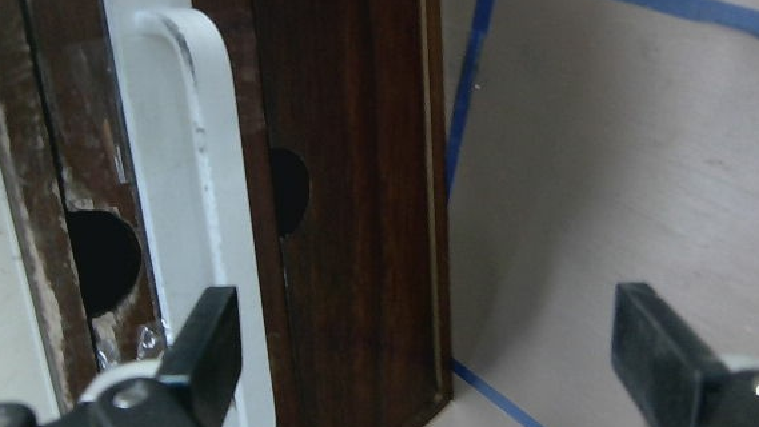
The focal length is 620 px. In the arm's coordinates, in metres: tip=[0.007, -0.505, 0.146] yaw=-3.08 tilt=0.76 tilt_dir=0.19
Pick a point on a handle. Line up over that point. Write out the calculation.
Handle: at (190, 187)
Going straight down, the gripper lands at: (659, 157)
Offset right in the picture ≈ -0.097 m
Offset up in the picture ≈ 0.008 m (measured parallel to the ground, though from here the point appears below the landing spot)
Picture right, in the arm's axes = (cos(yaw), sin(yaw)) = (cos(-3.08), sin(-3.08)) = (-0.998, -0.062)
Picture up, in the arm's axes = (-sin(yaw), cos(yaw)) = (0.062, -0.998)
Move = offset right × picture right + offset up × picture up = -0.097 × (-0.998, -0.062) + 0.008 × (0.062, -0.998) = (0.097, -0.002) m
Goal = tip + move = (0.007, -0.505) + (0.097, -0.002) = (0.104, -0.507) m
Distance to move = √(0.097² + (-0.002)²) = 0.097 m
Lined up to begin with (within 0.02 m)? 0.097 ≥ 0.02, so no
